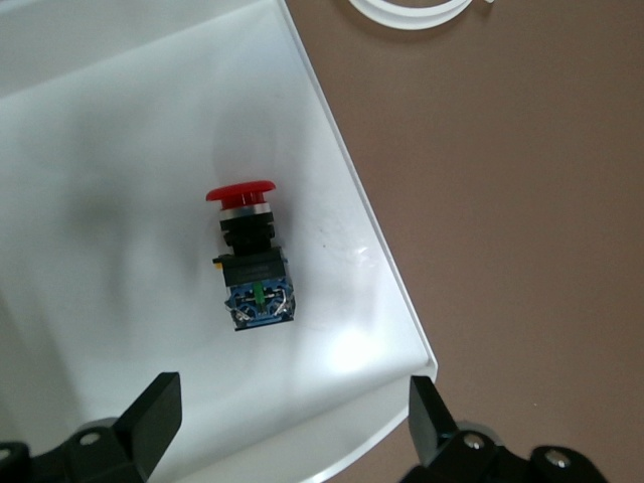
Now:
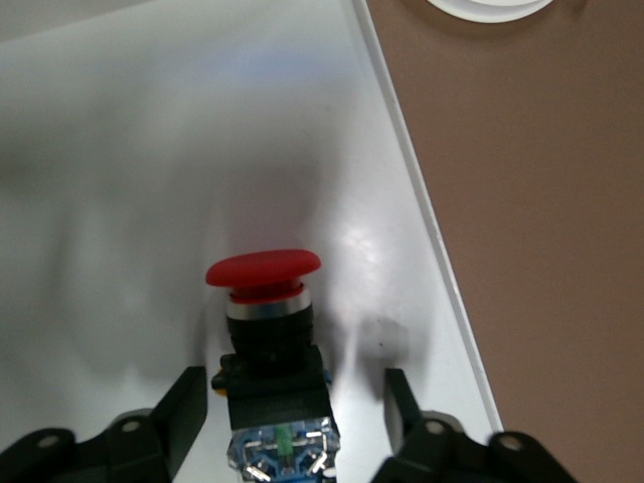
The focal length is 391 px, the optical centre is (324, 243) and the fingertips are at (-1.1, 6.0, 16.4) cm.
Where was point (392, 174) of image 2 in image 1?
[323, 134]
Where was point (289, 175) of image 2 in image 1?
[256, 139]
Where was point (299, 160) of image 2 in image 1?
[262, 130]
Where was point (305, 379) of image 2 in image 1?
[269, 255]
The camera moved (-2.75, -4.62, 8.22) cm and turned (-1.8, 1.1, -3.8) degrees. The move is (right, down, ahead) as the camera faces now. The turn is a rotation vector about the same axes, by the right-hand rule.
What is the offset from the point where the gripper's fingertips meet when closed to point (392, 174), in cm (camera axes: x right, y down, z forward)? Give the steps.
In image 1: (323, 134)
Lens distortion: small
Without the rotation = (323, 134) rotated by (1.8, -1.1, 3.8) degrees = (323, 121)
Shift in x = 323 - 392 = -69 px
Pixels from centre = 323 - 324 = -1 px
Depth = (focal length · move right - pixels from centre · move ahead) / shift = (391 · (-2.75) - (-1) · 8.22) / (-69) = (-1075.25 - (-8.22)) / (-69) = -1067.03 / (-69) = 15.5 cm
Right of the camera = (x - centre x) · depth / focal length = (392 - 324) · 15.5 / 391 = 2.7 cm
Down from the camera = (y - centre y) · depth / focal length = (174 - 243) · 15.5 / 391 = -2.7 cm
Offset = (right, down, depth) - fingertips = (2.7, -2.7, 15.5) - (-1.1, 6.0, 16.4) = (3.8, -8.7, -0.9) cm
Would the fingertips close on that exact spot? no
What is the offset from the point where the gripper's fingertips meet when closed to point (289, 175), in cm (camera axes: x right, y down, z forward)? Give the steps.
In image 1: (256, 139)
Lens distortion: small
Without the rotation = (256, 139) rotated by (1.8, -1.1, 3.8) degrees = (255, 121)
Shift in y = 121 - 175 = -54 px
Pixels from centre = 121 - 243 = -122 px
Depth = (focal length · move down - pixels from centre · move ahead) / shift = (391 · (-4.62) - (-122) · 8.22) / (-54) = (-1806.42 - (-1002.84)) / (-54) = -803.58 / (-54) = 14.9 cm
Right of the camera = (x - centre x) · depth / focal length = (289 - 324) · 14.9 / 391 = -1.3 cm
Down from the camera = (y - centre y) · depth / focal length = (175 - 243) · 14.9 / 391 = -2.6 cm
Offset = (right, down, depth) - fingertips = (-1.3, -2.6, 14.9) - (-1.1, 6.0, 16.4) = (-0.2, -8.6, -1.5) cm
Would the fingertips close on that exact spot? no
